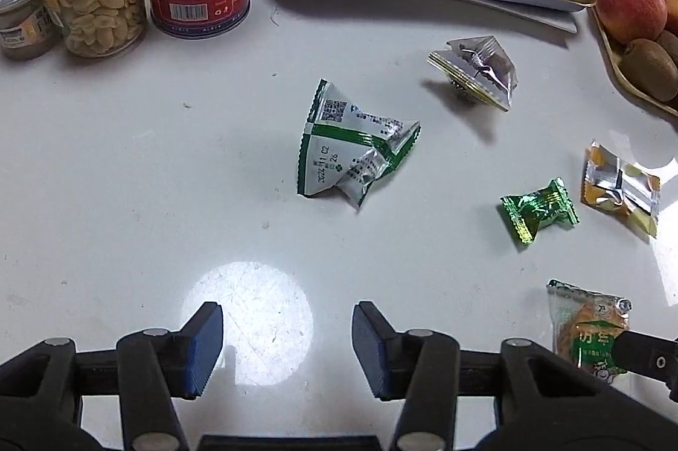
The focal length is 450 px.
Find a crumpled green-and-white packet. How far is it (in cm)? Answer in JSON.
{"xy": [353, 149], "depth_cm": 23.7}
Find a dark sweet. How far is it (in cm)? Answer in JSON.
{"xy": [474, 71], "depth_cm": 26.8}
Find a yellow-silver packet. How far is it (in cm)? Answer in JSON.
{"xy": [622, 189], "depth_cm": 26.1}
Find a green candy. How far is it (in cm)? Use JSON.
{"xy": [540, 210], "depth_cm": 24.9}
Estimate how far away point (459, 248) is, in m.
0.251
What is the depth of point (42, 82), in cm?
27.9
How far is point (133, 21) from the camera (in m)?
0.282
